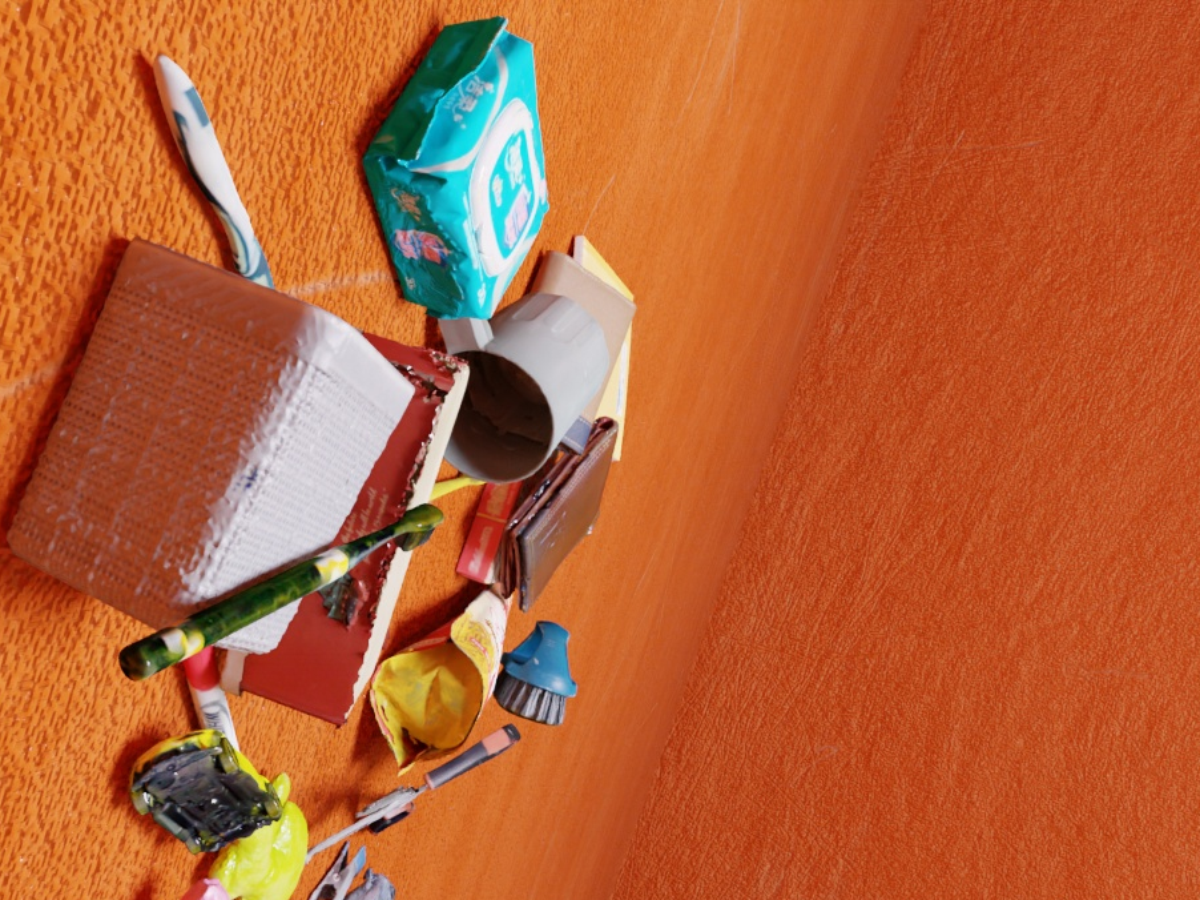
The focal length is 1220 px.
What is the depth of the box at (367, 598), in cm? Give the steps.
Opposite edges: (440, 350), (278, 702)
Real size across the view ~ 17.6 cm
Size in pixels = sqrt((440 - 278)**2 + (702 - 350)**2) = 387 px
Depth = focal length * real size / size in pixels = 1220 * 17.6 / 387 = 55.5 cm
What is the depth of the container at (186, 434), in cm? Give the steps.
Opposite edges: (278, 291), (139, 621)
Real size across the view ~ 12.6 cm
Size in pixels = sqrt((278 - 139)**2 + (621 - 291)**2) = 358 px
Depth = focal length * real size / size in pixels = 1220 * 12.6 / 358 = 42.9 cm
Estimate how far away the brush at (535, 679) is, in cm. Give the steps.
Opposite edges: (545, 620), (545, 724)
Real size across the view ~ 7.8 cm
Size in pixels = 724 - 620 = 104 px
Depth = focal length * real size / size in pixels = 1220 * 7.8 / 104 = 91.5 cm
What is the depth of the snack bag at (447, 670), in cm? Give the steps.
Opposite edges: (370, 704), (509, 607)
Real size across the view ~ 12.1 cm
Size in pixels = sqrt((509 - 370)**2 + (704 - 607)**2) = 169 px
Depth = focal length * real size / size in pixels = 1220 * 12.1 / 169 = 87.3 cm
